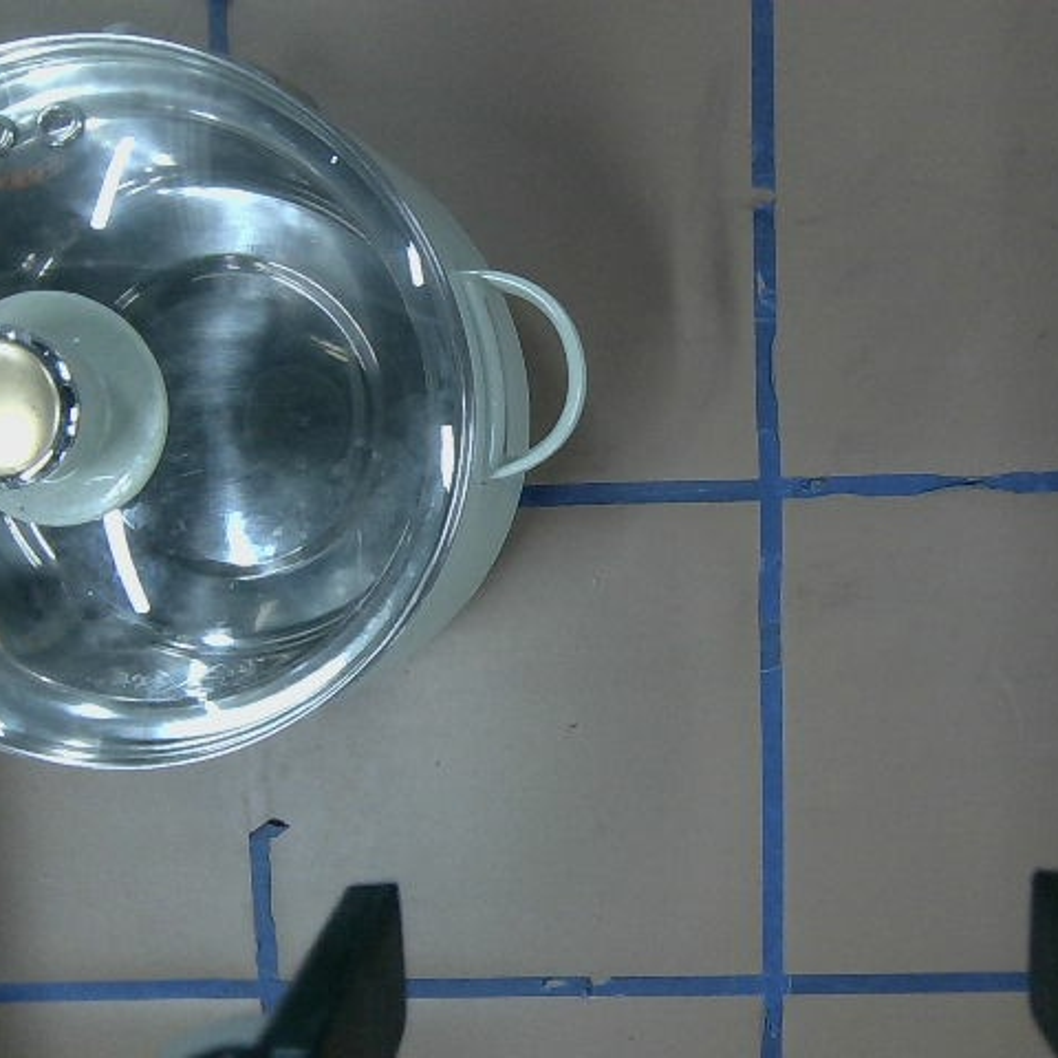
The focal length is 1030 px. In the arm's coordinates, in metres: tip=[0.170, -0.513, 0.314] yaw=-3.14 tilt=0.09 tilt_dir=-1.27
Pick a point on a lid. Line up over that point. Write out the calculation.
Lid: pixel (199, 402)
Going straight down, the gripper lands at: (679, 633)
Error right in the picture ≈ -0.173 m
Error up in the picture ≈ 0.101 m
Picture right, in the arm's axes = (cos(yaw), sin(yaw)) = (cos(-3.14), sin(-3.14)) = (-1.000, -0.002)
Picture up, in the arm's axes = (-sin(yaw), cos(yaw)) = (0.002, -1.000)
Move = error right × picture right + error up × picture up = -0.173 × (-1.000, -0.002) + 0.101 × (0.002, -1.000) = (0.173, -0.101) m
New position = tip + move = (0.170, -0.513) + (0.173, -0.101) = (0.343, -0.614) m
Length of the move = √(0.173² + (-0.101)²) = 0.200 m
Lined up before moving (within 0.02 m)? 0.200 ≥ 0.02, so no
